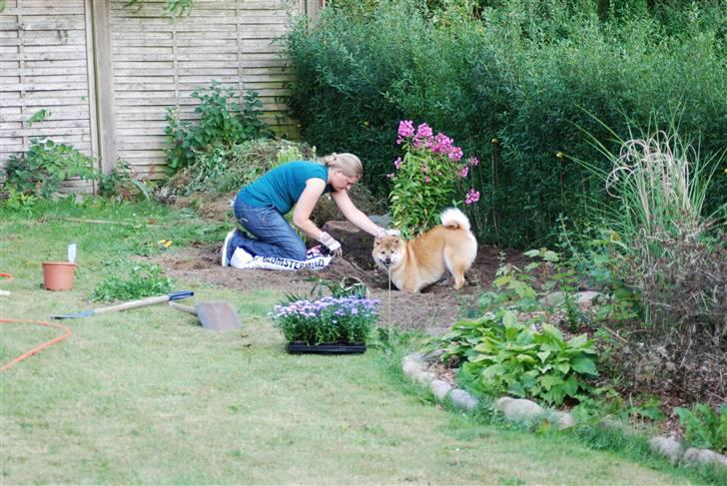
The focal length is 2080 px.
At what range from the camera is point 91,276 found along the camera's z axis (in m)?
17.3

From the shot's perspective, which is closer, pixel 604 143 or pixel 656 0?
pixel 604 143

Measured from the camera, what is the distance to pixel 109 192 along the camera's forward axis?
26.8 meters

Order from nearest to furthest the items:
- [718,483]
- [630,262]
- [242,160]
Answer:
[718,483] < [630,262] < [242,160]

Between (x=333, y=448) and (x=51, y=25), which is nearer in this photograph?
(x=333, y=448)

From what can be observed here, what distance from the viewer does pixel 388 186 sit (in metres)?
23.7

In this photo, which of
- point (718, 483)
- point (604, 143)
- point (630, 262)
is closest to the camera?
point (718, 483)

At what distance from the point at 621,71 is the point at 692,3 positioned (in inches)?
326

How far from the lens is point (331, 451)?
9462 mm

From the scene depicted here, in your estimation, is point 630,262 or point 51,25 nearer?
point 630,262

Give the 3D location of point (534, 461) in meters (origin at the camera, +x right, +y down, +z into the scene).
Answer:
(0.77, 0.98, 9.29)

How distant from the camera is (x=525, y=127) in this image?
18.5 meters

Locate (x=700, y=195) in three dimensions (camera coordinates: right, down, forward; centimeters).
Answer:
(225, -32, 1386)

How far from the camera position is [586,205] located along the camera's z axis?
17.0 meters

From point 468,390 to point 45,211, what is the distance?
556 inches

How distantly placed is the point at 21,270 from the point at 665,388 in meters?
8.35

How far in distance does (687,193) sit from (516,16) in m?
8.02

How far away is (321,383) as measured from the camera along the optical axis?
11570 mm

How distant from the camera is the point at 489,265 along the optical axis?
19265 millimetres

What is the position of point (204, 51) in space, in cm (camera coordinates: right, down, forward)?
(-212, -256, 2768)

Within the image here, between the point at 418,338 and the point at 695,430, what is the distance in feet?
14.1

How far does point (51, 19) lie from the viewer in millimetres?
26365

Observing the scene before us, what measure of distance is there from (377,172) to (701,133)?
352 inches
